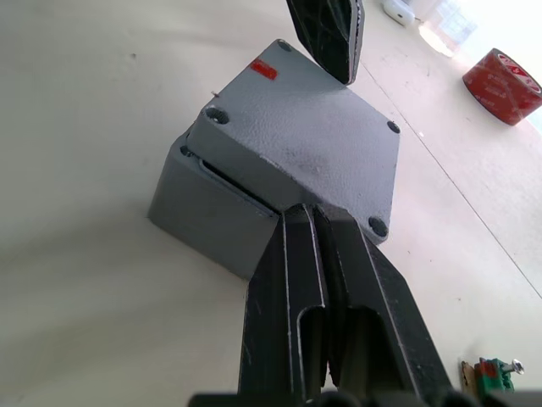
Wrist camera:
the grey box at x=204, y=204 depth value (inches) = 4.4
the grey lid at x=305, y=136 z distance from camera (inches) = 4.5
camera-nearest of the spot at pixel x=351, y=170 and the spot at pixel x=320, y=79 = spot at pixel x=351, y=170
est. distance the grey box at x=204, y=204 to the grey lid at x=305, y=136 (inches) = 1.7
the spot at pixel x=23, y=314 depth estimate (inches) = 3.8
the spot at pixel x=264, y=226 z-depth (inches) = 4.4
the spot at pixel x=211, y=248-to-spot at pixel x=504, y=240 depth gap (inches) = 5.9
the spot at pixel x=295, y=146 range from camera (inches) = 4.3
